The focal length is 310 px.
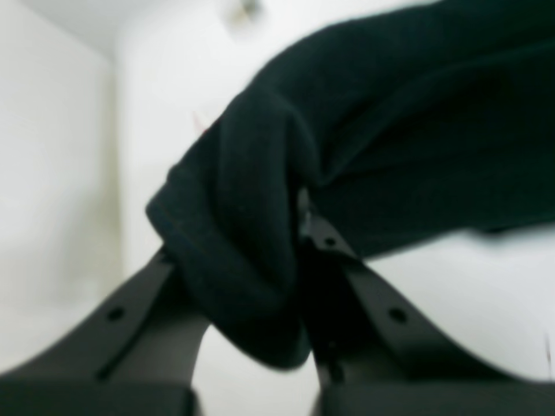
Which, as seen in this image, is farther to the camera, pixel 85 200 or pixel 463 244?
pixel 85 200

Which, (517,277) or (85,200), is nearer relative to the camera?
(517,277)

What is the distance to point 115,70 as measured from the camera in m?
0.52

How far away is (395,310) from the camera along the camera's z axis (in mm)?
66

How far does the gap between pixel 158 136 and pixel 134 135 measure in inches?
2.00

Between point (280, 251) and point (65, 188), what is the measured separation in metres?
0.53

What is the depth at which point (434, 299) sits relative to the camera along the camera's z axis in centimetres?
27.7

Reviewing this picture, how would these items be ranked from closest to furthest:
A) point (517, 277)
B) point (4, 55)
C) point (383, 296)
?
point (383, 296)
point (517, 277)
point (4, 55)

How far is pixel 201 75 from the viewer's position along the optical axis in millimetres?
425

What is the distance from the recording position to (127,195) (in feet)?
1.49

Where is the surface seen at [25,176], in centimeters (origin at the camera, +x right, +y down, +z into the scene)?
(-38.1, -4.8, 45.2)

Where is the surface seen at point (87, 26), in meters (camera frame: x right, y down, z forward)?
(-0.329, -0.314, 0.525)

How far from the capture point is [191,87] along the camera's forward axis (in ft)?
1.41

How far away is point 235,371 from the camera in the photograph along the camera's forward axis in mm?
342

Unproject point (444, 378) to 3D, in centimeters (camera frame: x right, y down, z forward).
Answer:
(2.6, 2.6, 4.9)

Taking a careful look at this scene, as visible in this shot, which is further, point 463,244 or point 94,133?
point 94,133

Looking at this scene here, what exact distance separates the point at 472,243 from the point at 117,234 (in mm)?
460

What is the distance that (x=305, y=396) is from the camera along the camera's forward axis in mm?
307

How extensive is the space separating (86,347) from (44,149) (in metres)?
0.55

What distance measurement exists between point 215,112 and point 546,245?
0.36 meters

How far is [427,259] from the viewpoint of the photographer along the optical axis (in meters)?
0.28

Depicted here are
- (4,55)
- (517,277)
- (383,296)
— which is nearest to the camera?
(383,296)

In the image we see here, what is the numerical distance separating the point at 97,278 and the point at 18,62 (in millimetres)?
353
